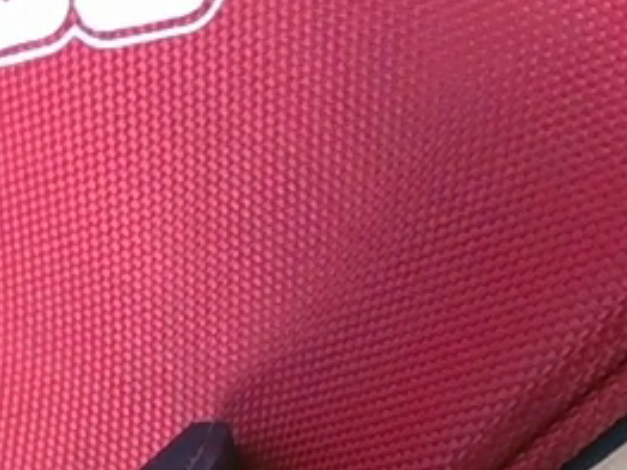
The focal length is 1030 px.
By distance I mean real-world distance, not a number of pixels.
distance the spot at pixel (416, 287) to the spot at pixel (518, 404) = 1.8 cm
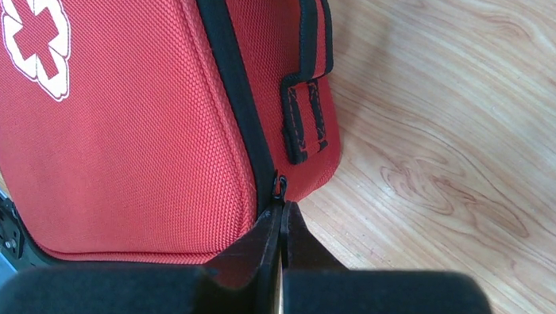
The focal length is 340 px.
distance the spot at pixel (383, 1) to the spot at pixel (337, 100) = 5.8 cm
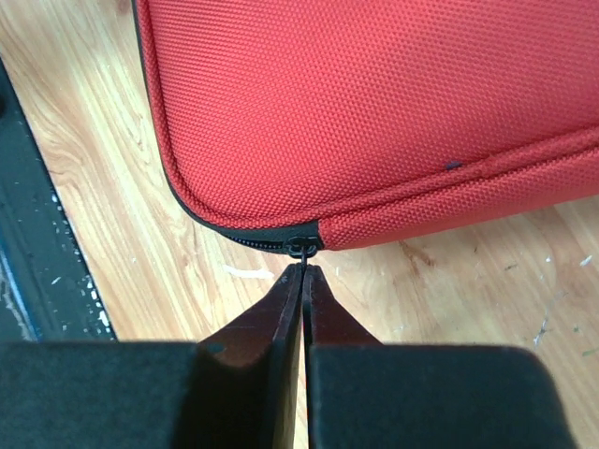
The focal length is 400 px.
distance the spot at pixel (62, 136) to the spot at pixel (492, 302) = 30.9 cm
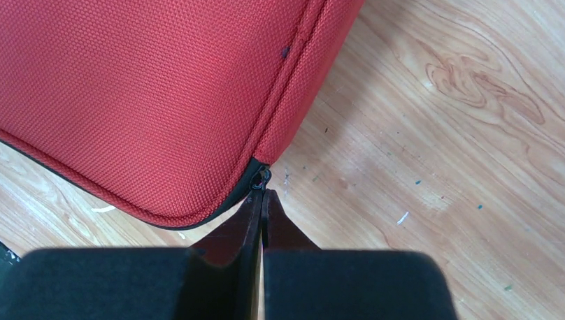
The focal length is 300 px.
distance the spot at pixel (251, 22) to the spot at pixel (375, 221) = 17.0 cm
